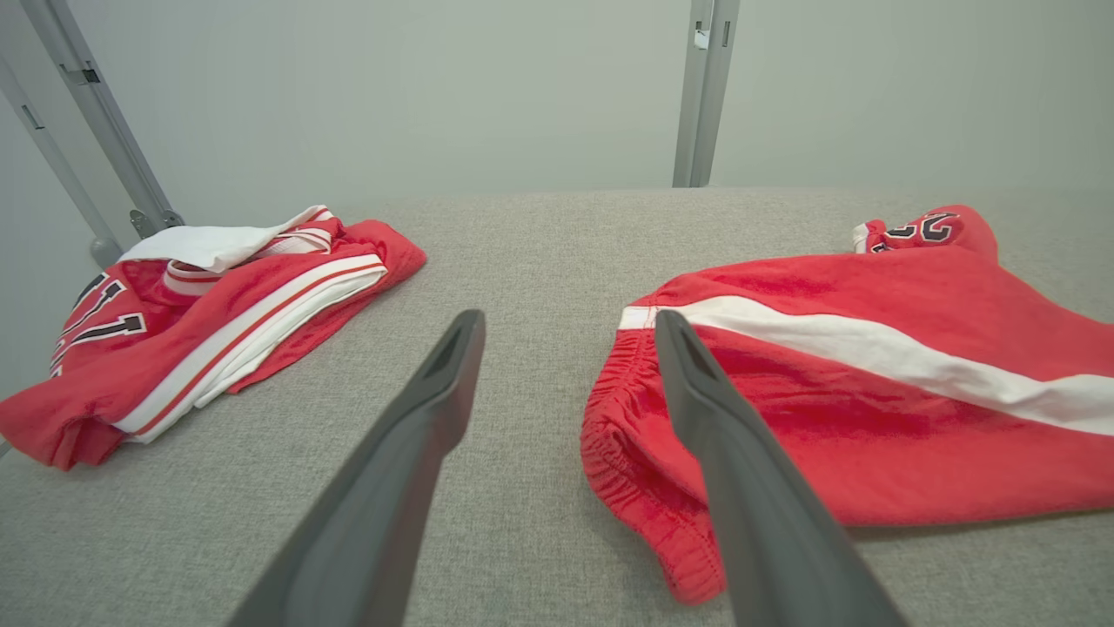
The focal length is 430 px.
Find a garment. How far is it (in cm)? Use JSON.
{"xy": [922, 377], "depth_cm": 17.5}
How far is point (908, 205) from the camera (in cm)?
39.1
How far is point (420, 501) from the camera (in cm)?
7.0
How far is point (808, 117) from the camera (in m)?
0.71
